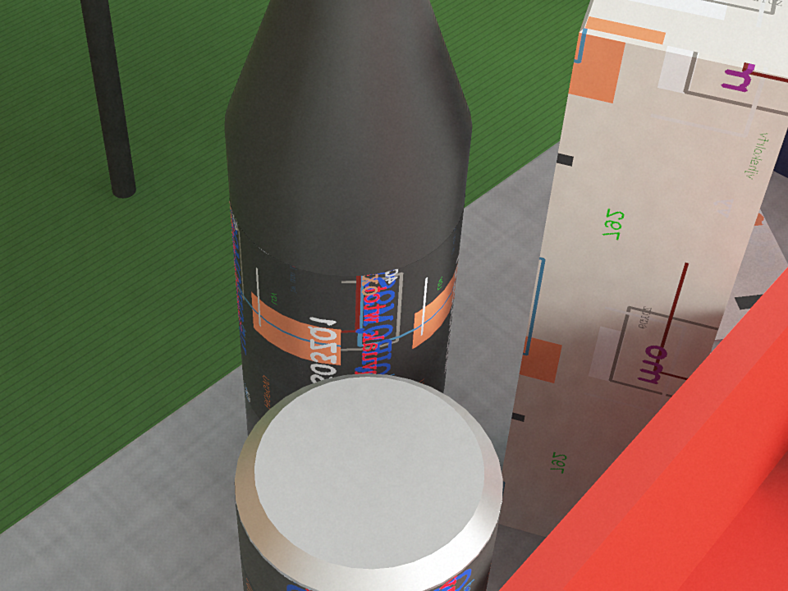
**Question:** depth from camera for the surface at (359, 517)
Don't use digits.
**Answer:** twenty-five centimetres

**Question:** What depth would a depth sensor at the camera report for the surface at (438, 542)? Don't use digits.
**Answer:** twenty-five centimetres

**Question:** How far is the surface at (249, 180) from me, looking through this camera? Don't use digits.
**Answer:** thirty-one centimetres

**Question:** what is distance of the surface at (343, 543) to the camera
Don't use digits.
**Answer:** twenty-five centimetres

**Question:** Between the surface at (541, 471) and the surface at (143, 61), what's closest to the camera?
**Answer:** the surface at (541, 471)

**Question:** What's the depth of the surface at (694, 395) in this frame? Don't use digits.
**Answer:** twenty-nine centimetres

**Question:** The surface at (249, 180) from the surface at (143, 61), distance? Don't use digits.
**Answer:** one hundred forty-six centimetres

